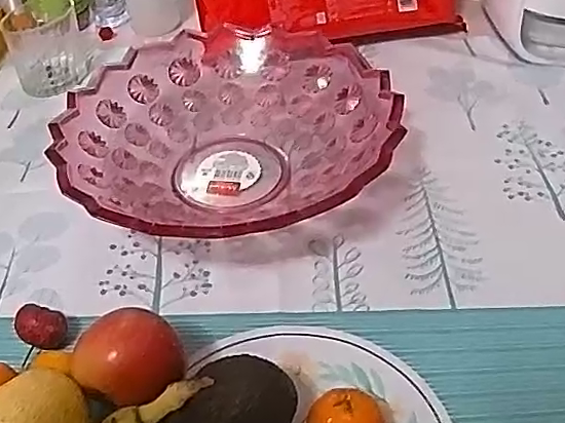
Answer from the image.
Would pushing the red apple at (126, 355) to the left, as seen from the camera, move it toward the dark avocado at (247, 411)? no
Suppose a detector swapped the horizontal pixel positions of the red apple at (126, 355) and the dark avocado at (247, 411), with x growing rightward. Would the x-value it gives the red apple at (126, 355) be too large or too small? too large
